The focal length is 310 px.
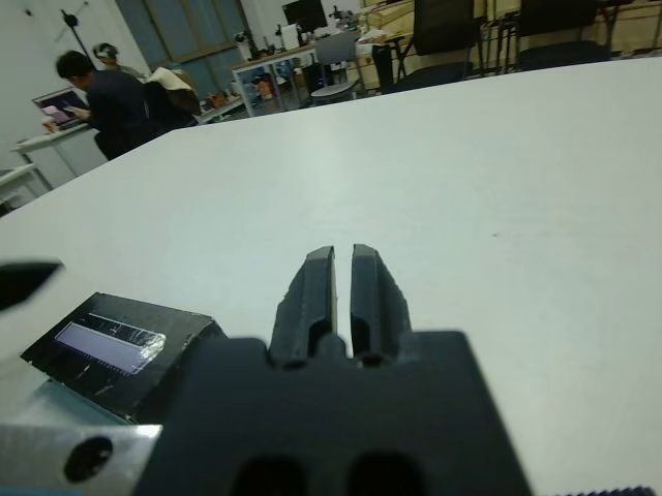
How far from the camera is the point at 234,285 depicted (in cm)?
22.4

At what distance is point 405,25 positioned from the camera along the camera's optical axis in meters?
2.953

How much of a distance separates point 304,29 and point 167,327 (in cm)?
552.1

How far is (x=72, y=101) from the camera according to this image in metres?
3.250

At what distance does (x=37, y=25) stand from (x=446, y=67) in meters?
4.489

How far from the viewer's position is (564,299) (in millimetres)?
149

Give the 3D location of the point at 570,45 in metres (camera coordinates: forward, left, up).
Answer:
(2.189, -1.677, 1.609)

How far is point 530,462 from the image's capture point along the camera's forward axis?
0.103 metres

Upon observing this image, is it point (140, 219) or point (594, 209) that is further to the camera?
point (140, 219)

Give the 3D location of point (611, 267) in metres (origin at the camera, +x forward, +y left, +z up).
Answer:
(0.156, -0.139, -0.001)

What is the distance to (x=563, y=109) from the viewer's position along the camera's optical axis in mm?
326

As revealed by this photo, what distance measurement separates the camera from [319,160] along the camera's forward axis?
0.388m

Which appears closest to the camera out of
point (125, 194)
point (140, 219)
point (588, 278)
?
point (588, 278)

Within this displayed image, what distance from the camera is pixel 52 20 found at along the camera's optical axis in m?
3.314

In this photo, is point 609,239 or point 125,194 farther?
point 125,194

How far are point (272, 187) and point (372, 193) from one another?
0.441 feet

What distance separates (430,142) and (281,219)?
0.629ft

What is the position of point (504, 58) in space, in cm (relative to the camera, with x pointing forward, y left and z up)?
(251.6, -134.6, 171.5)

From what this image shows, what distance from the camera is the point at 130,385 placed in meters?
0.140

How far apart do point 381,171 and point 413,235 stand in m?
0.125

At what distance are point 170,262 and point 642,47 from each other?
3.417 metres

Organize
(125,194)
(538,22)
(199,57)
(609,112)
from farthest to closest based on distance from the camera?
(199,57)
(538,22)
(125,194)
(609,112)
